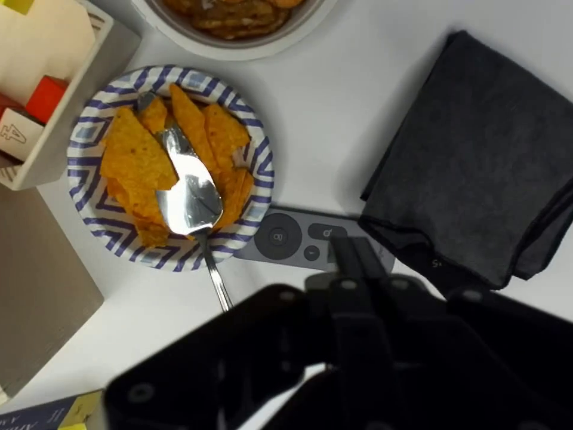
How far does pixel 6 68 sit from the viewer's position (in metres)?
0.323

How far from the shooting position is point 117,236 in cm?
32.5

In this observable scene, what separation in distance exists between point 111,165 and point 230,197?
0.300 feet

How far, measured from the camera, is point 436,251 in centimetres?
35.3

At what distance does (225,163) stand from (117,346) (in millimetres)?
192

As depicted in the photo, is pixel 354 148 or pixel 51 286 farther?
pixel 354 148

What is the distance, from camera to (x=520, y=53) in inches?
13.46

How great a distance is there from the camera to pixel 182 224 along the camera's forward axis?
0.331 meters

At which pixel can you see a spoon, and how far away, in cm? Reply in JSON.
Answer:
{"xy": [193, 197], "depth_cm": 32.7}

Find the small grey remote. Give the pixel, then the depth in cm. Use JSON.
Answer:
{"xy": [278, 236], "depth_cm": 35.7}

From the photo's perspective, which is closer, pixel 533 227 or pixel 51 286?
pixel 51 286

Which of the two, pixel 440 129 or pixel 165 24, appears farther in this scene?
pixel 440 129

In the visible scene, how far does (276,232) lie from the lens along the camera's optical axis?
1.170 ft

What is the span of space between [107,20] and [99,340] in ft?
0.849

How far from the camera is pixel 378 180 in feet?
1.045

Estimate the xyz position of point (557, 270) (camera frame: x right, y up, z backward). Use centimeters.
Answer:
(22.8, -4.7, -38.1)

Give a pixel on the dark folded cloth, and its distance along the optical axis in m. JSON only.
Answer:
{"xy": [485, 155], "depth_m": 0.342}

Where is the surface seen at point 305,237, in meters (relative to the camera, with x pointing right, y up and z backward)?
(0.015, -0.018, -0.359)

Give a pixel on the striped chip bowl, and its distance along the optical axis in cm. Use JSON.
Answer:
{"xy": [259, 173], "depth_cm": 31.8}

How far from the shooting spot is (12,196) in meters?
0.315

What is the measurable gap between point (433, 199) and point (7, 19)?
1.137 feet
